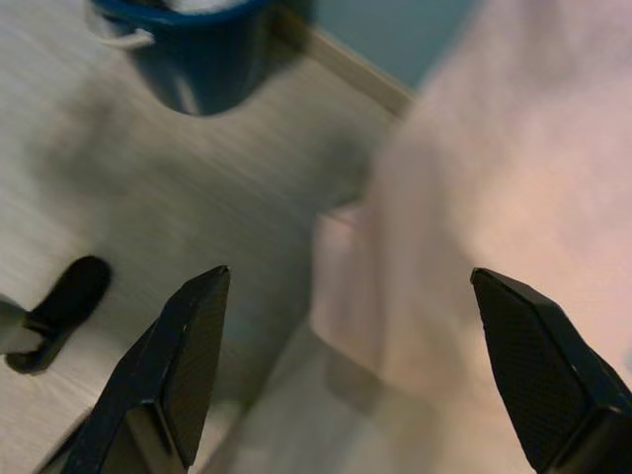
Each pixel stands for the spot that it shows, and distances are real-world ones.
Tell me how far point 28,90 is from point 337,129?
548mm

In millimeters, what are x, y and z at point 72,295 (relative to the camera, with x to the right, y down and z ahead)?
(-379, 103, 613)

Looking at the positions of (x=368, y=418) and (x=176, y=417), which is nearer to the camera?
(x=176, y=417)

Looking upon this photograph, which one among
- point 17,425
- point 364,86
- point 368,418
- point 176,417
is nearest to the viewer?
point 176,417

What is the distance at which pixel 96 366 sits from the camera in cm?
61.7

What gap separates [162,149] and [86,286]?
0.263 metres

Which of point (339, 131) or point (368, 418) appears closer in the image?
point (368, 418)

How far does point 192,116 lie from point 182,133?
39mm

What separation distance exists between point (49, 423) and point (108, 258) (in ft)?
0.846

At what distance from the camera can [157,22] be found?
0.464m

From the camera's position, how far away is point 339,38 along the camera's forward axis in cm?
75.7

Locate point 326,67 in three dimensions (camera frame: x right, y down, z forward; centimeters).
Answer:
(2.0, -32.5, 79.7)

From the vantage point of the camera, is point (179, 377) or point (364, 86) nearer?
point (179, 377)

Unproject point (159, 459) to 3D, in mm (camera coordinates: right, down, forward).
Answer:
(-29, 42, 72)

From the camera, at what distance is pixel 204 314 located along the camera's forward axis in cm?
8.8

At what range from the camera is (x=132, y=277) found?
2.123 ft

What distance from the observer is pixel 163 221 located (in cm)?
67.6

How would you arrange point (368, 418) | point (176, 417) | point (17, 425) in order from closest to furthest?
point (176, 417) < point (368, 418) < point (17, 425)

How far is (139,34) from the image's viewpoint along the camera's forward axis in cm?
49.5

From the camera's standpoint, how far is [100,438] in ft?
0.197

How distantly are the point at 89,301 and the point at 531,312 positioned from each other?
2.224 ft

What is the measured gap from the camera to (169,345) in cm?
7.5
